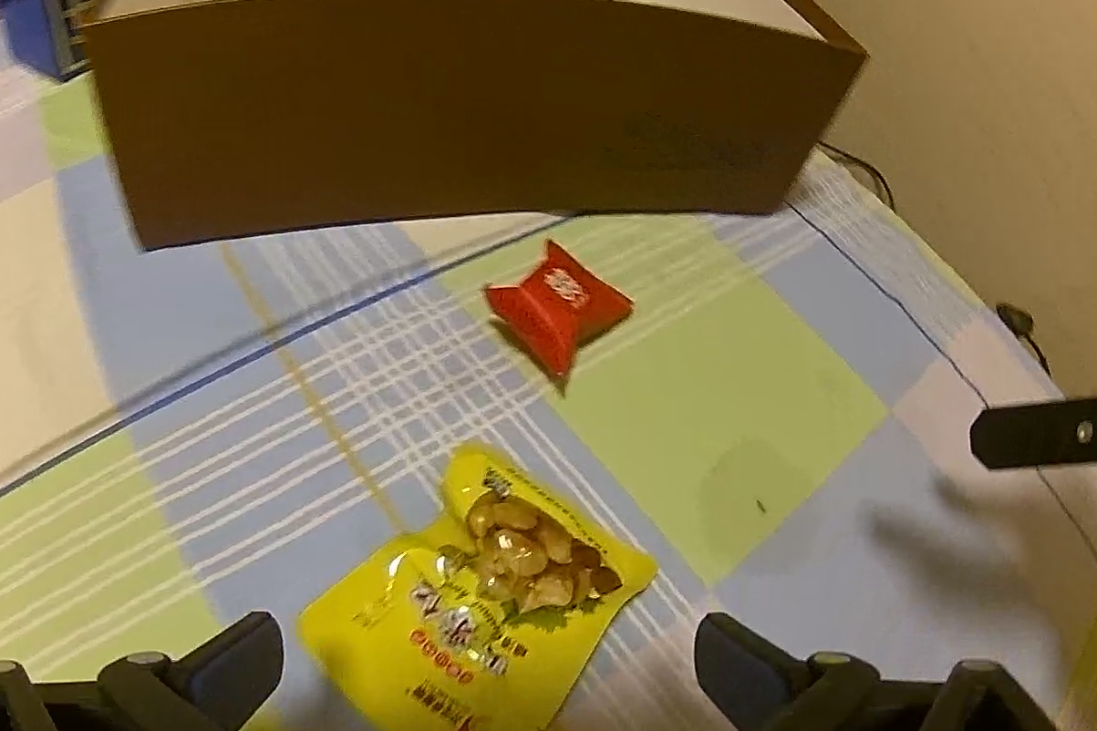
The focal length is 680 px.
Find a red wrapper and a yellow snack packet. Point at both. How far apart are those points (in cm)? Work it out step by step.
Red wrapper: at (560, 306), depth: about 26.2 cm
Yellow snack packet: at (469, 627), depth: about 20.7 cm
Difference in the image plane: about 11.7 cm
Depth difference = 26.2 - 20.7 = 5.5 cm
Total distance = sqrt(difference in the image plane^2 + depth difference^2) = sqrt(11.7^2 + 5.5^2) = 12.9 cm
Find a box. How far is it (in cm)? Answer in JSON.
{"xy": [266, 97], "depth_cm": 22.2}
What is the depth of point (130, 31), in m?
0.18
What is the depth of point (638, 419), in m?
0.27
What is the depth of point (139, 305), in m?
0.26
